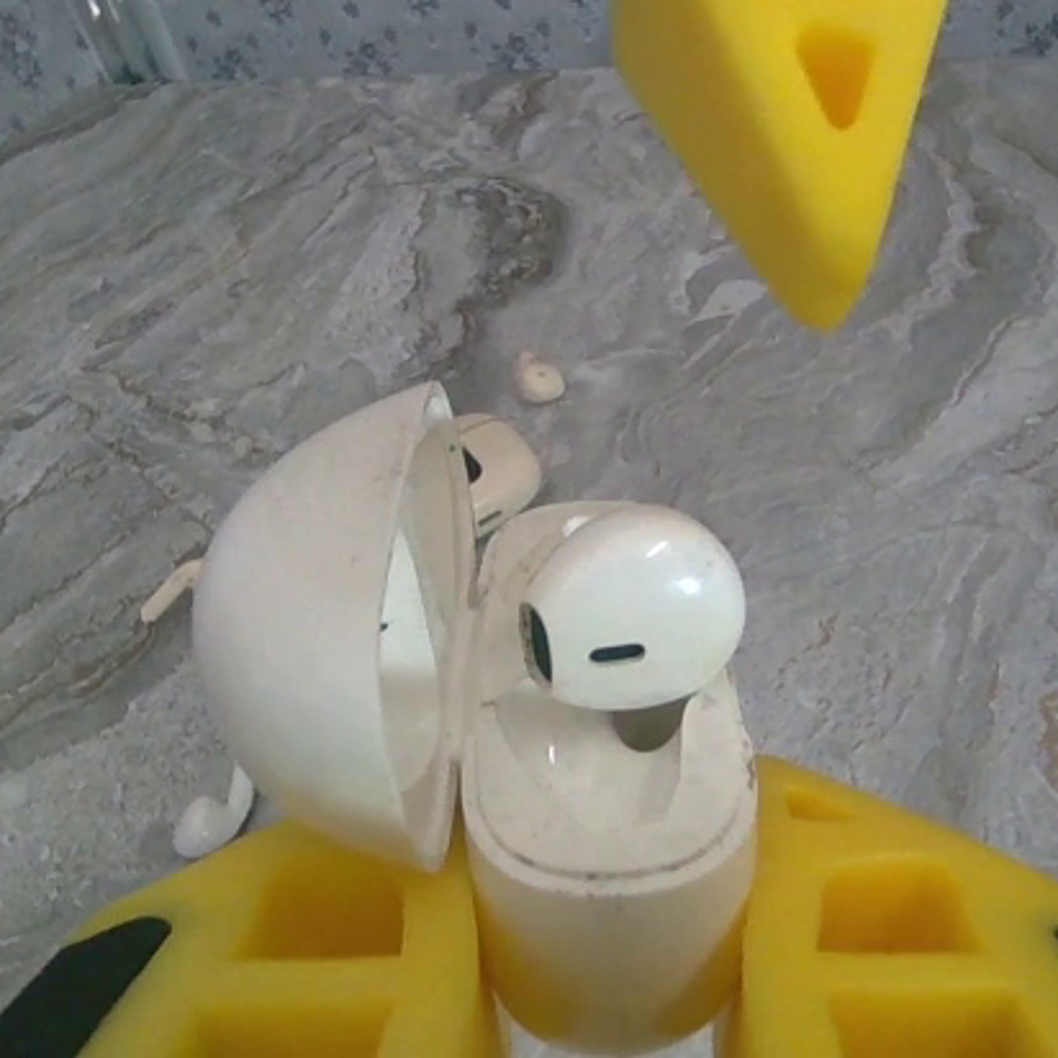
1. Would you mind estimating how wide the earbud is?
1.4 cm.
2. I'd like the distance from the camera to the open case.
6.3 cm.
